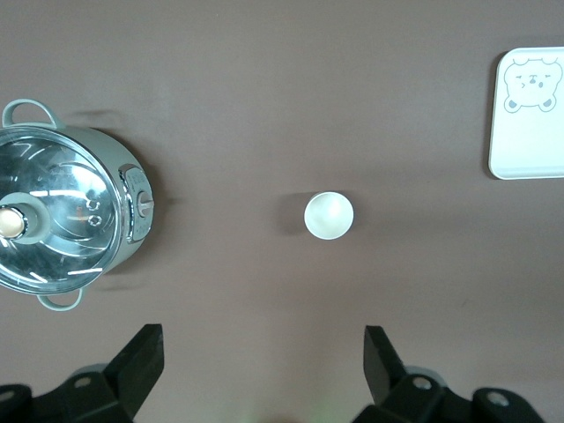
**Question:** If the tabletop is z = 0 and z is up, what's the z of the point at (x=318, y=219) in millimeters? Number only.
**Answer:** 67

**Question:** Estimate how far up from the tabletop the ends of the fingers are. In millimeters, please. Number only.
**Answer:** 461

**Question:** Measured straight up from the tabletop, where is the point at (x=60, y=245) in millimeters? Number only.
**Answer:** 68

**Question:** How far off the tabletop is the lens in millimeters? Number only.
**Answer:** 610

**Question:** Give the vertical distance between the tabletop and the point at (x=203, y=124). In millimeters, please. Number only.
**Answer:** 0

